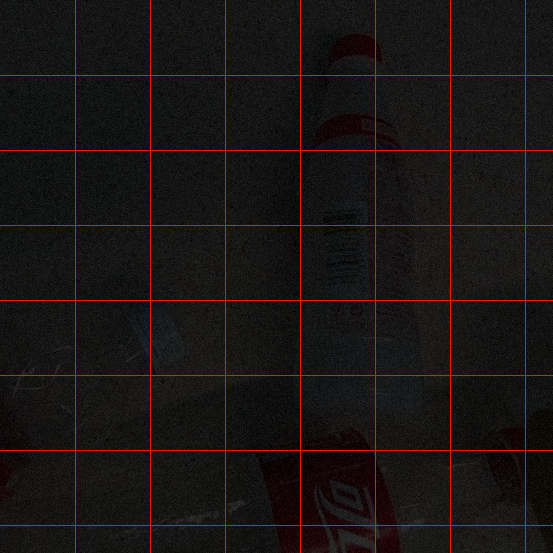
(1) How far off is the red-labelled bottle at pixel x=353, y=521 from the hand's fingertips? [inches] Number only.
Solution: 5.3
